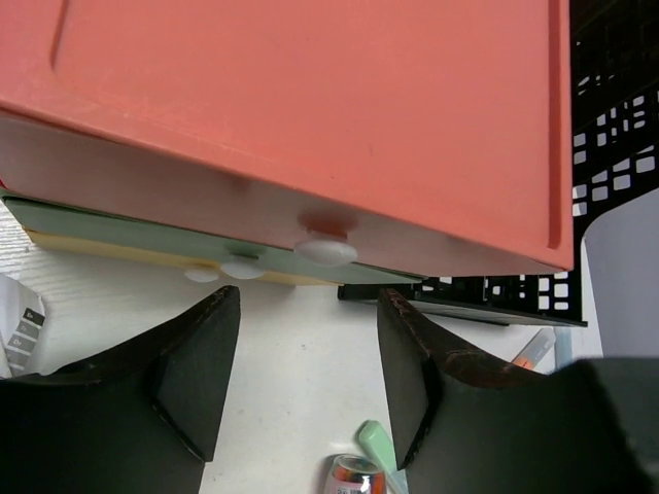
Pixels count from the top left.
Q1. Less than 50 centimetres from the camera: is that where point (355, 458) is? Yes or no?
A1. yes

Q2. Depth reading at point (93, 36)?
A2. Roughly 7.1 centimetres from the viewpoint.

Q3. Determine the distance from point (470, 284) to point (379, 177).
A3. My estimate is 32.5 centimetres.

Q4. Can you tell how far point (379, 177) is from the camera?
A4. Point (379, 177) sits about 10.7 centimetres away.

